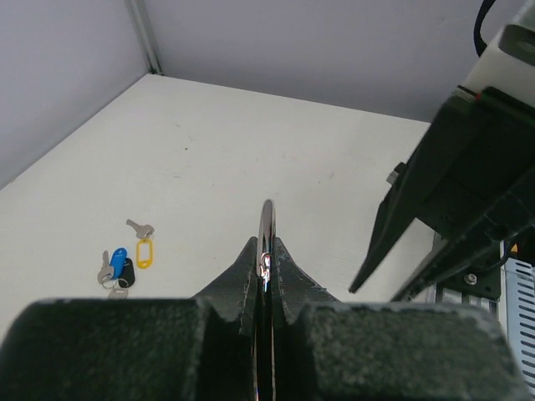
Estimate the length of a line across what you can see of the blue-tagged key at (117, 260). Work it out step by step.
Real size ≈ 4.5 cm
Opposite edges: (112, 278), (121, 248)
Apparent size = √((121 - 112)² + (278 - 248)²) = 31 px
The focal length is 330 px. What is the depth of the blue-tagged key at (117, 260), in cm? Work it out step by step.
Distance = focal length × real size / apparent size = 330 × 4.5 / 31 = 47.9 cm
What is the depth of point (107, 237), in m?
0.488
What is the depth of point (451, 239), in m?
0.179
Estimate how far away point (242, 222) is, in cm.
49.1
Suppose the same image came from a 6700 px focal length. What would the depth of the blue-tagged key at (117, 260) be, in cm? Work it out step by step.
Distance = focal length × real size / apparent size = 6700 × 4.5 / 31 = 972.6 cm
